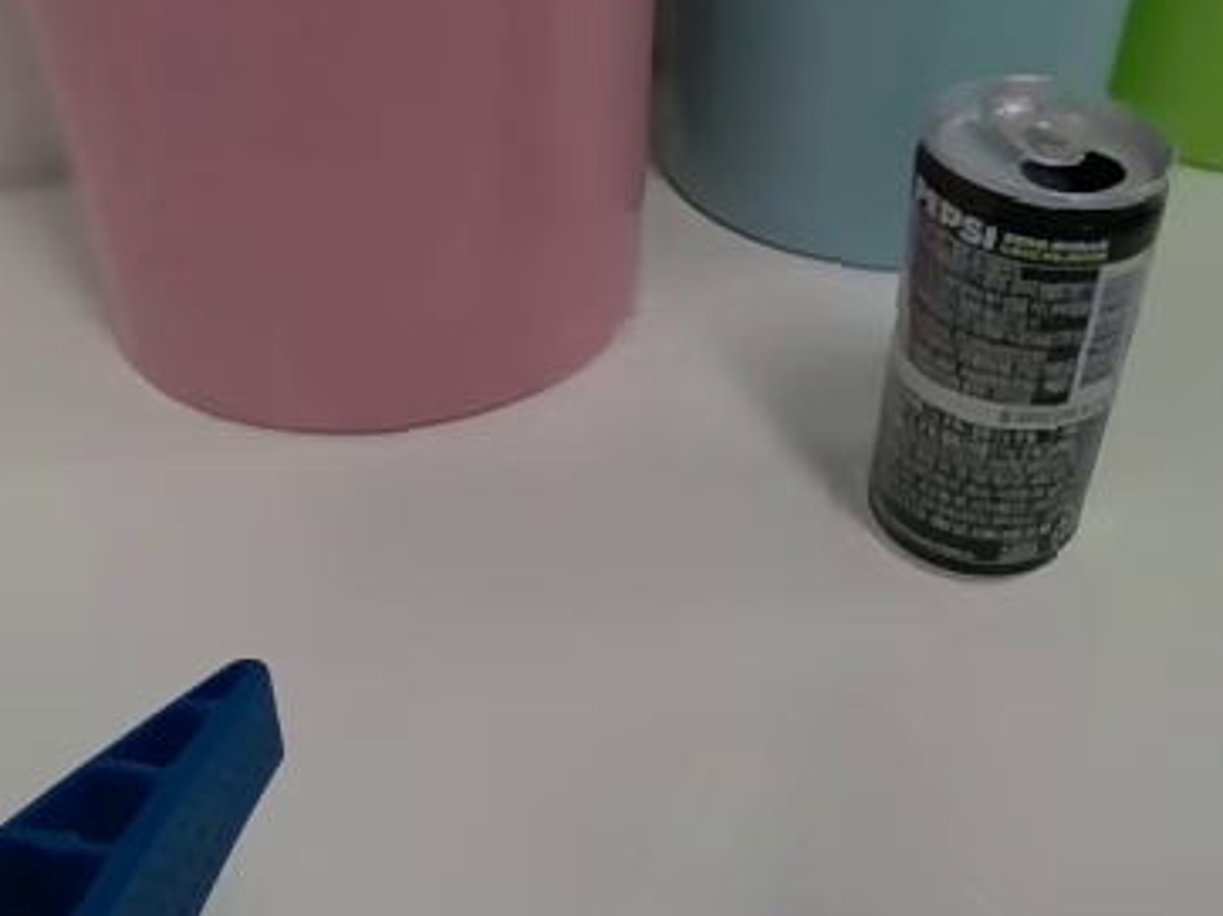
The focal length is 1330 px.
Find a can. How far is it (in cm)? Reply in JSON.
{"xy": [1025, 258], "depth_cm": 26.1}
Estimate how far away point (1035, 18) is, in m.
0.38
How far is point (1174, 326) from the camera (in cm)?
40.7
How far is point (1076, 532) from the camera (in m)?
0.32
